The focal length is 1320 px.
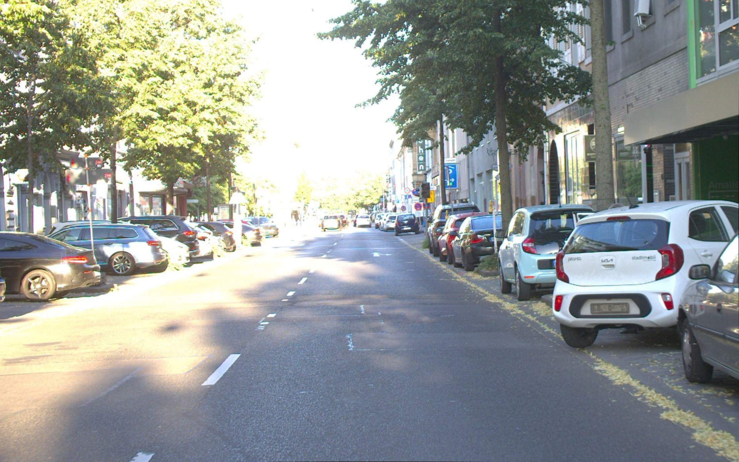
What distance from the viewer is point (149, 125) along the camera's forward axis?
48570mm

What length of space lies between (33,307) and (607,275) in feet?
45.7

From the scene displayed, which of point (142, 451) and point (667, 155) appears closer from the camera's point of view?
point (142, 451)

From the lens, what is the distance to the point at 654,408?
33.9 ft

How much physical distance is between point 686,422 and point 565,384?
232 cm

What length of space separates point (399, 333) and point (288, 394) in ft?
18.6

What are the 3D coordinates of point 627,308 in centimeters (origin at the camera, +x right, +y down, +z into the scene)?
(265, 83, 1341)

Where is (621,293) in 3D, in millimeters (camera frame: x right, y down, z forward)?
(2592, 683, 13451)

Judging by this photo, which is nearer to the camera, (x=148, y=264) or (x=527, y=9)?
(x=527, y=9)

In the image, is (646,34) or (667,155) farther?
(646,34)

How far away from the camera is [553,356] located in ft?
45.6

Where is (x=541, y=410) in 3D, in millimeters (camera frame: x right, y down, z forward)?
(1348, 1417, 10189)

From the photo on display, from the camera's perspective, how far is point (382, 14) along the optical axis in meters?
29.9

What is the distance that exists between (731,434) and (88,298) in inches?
789

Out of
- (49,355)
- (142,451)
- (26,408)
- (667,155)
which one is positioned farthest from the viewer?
(667,155)

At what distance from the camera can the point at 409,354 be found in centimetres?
1441

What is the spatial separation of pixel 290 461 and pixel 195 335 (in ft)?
30.2

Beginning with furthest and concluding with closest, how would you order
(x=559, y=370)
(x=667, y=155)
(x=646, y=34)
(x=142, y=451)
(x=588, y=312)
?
(x=646, y=34), (x=667, y=155), (x=588, y=312), (x=559, y=370), (x=142, y=451)

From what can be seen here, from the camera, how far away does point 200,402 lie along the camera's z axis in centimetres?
1066

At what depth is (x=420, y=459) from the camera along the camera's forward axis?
26.8ft

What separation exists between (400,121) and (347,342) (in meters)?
40.8

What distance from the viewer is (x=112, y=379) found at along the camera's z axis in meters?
12.6

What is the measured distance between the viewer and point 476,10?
27928mm
